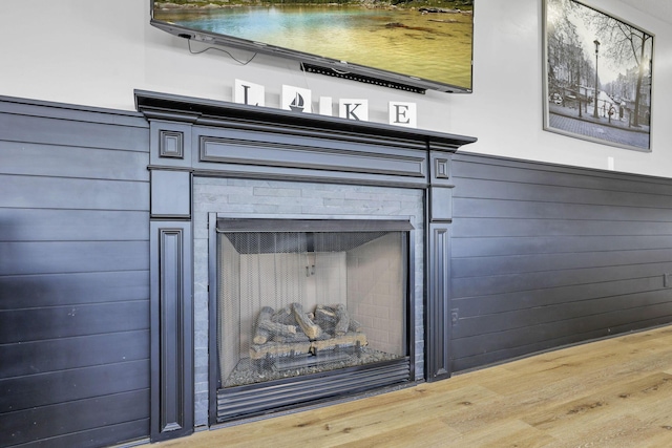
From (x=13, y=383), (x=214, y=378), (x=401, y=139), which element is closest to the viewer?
(x=13, y=383)

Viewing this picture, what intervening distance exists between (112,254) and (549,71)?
3192mm

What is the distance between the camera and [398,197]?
238 cm

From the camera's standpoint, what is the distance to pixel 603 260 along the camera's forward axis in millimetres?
3336

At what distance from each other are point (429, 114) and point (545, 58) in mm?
1220

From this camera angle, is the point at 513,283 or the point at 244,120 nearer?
the point at 244,120

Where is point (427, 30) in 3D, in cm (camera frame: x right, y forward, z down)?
(55, 239, -115)

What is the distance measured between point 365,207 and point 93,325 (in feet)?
4.62

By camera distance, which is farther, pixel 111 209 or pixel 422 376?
pixel 422 376

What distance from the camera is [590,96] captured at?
3359 mm

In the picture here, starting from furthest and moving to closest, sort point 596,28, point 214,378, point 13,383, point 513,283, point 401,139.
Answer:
point 596,28
point 513,283
point 401,139
point 214,378
point 13,383

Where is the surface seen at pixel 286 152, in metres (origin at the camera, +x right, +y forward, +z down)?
(-0.25, 2.00, -0.35)

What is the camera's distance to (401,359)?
2.35 metres

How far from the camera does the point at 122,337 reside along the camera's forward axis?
1.70 meters

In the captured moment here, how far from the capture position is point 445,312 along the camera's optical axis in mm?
2465

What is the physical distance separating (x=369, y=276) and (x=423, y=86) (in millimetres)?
1190

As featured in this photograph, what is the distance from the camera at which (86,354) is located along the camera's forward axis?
1638mm

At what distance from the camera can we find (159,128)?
1741mm

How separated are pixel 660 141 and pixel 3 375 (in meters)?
5.13

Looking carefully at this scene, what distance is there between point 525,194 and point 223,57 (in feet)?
7.33

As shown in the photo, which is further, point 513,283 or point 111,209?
point 513,283

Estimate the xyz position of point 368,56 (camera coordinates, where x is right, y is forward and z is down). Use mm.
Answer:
(175, 2209, -920)

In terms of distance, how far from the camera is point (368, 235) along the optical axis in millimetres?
2311
